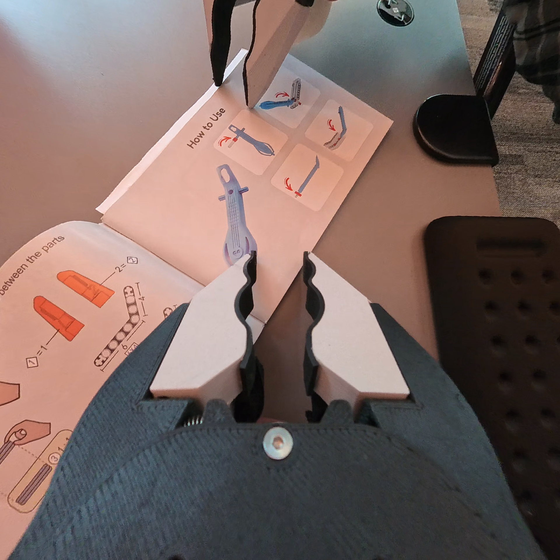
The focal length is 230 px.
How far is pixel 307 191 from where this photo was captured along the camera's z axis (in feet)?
0.567

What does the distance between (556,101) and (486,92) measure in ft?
0.167

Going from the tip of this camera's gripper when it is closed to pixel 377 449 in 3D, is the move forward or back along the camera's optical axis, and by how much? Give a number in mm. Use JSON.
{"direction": "back", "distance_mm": 104}

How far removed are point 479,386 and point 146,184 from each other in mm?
252

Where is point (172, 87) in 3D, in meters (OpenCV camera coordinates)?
(-0.081, -0.145, 0.177)

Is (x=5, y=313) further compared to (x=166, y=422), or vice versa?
(x=5, y=313)

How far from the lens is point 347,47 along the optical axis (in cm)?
20.0

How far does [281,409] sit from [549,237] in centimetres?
22.1

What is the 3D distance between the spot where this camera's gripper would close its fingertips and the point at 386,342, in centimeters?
9.0

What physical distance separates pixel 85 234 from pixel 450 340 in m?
0.232

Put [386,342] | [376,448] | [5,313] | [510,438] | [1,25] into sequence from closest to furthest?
[376,448]
[386,342]
[5,313]
[510,438]
[1,25]

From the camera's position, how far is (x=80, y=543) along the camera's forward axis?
0.037 m

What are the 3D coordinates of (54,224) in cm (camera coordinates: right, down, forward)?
(-14.5, -3.6, 15.2)

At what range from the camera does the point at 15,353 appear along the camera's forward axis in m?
0.115

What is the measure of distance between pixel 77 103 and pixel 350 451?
255 mm

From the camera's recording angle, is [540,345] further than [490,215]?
No

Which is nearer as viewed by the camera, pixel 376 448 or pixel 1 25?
pixel 376 448

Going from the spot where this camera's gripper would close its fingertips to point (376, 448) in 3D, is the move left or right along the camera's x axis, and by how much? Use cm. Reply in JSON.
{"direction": "right", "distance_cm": 2.0}

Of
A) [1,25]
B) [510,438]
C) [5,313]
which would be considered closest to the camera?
[5,313]

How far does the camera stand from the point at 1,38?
16.9 centimetres

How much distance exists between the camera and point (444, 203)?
18.4cm

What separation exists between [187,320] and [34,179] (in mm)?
167

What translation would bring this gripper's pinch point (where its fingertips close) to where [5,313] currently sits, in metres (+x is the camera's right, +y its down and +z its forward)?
(-0.133, 0.031, -0.038)

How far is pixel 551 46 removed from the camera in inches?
6.68

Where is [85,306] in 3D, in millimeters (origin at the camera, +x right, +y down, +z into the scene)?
(-97, 13, 117)

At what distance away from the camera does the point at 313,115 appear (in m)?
0.184

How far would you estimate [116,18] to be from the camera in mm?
182
